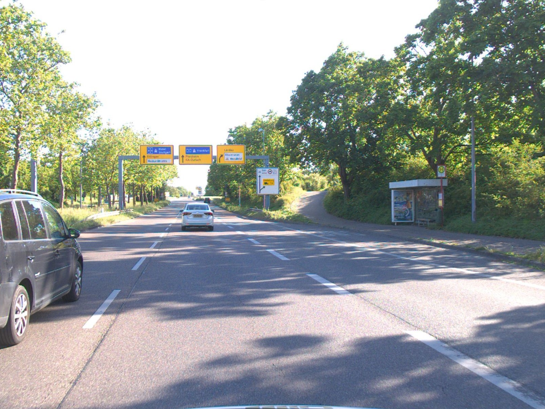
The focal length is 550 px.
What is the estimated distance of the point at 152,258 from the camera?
47.4ft

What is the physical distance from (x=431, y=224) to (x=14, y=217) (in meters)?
25.4

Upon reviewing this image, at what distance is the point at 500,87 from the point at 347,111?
35.2 feet

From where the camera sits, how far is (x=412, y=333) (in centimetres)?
648

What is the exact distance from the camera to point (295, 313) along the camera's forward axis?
7551 millimetres

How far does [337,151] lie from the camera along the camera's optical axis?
38093 millimetres

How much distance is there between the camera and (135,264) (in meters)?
13.0

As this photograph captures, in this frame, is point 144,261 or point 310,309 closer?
point 310,309

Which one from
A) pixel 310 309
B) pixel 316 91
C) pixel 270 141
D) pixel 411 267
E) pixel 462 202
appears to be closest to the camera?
pixel 310 309

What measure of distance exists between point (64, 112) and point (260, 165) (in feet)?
93.2

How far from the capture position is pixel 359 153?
3807cm

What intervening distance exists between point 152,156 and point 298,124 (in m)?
22.2

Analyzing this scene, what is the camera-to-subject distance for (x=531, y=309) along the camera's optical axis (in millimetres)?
7855

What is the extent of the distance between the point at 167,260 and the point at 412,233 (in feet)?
45.8

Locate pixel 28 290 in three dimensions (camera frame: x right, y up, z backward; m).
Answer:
(-2.77, -0.93, -6.20)

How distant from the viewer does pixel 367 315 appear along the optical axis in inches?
293

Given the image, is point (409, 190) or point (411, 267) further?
point (409, 190)

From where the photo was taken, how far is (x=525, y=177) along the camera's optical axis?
74.9 feet

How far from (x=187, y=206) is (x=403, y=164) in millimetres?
16229

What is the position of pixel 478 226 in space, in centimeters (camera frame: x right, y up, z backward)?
(893, -90, -2408)

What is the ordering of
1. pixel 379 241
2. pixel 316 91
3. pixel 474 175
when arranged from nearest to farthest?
pixel 379 241
pixel 474 175
pixel 316 91

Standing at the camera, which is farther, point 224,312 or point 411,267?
point 411,267

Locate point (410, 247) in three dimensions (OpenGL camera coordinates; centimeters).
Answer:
(472, -141, -1894)
